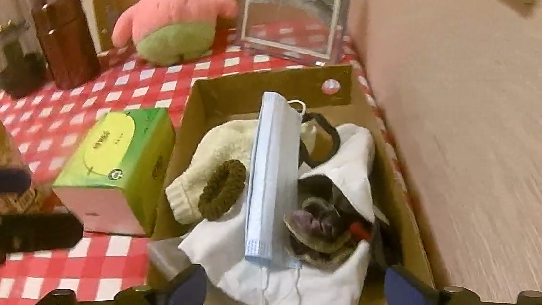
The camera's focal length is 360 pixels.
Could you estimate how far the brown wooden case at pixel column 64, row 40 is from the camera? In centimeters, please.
57.5 centimeters

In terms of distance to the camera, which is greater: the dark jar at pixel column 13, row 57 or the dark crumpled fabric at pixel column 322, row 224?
the dark jar

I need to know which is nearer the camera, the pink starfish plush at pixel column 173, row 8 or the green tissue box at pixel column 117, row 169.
the green tissue box

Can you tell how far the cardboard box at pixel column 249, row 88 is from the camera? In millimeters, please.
484 millimeters

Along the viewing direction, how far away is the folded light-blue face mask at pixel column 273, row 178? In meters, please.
0.311 meters

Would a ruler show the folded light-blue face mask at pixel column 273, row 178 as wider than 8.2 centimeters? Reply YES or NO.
NO

